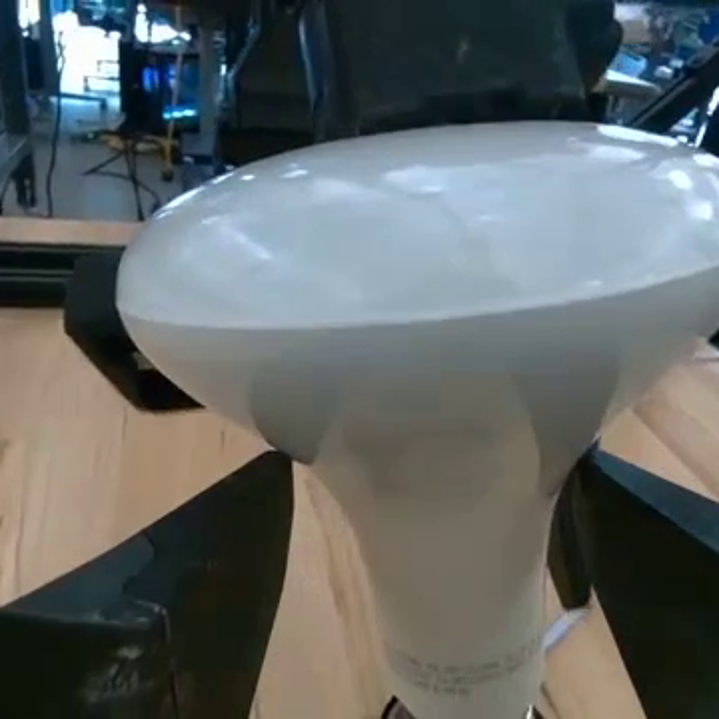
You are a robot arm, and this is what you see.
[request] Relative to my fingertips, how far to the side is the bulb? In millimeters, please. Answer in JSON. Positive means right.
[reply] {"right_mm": -12}
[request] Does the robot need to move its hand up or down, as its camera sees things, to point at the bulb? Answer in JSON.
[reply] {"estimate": "up"}
